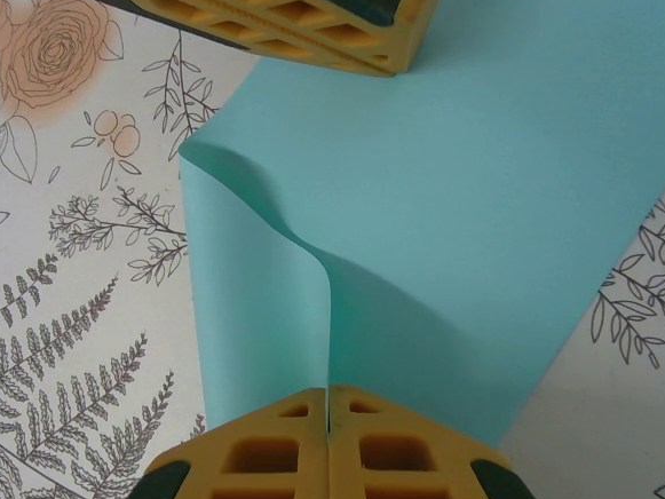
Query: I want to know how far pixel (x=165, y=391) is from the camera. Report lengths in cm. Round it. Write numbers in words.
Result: eleven centimetres
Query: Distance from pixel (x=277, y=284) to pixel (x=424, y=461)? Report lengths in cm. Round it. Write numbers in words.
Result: five centimetres
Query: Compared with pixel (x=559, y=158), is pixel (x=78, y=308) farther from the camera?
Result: yes
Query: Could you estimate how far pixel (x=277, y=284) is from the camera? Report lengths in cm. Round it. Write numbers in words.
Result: ten centimetres
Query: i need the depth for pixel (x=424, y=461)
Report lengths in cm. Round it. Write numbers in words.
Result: seven centimetres
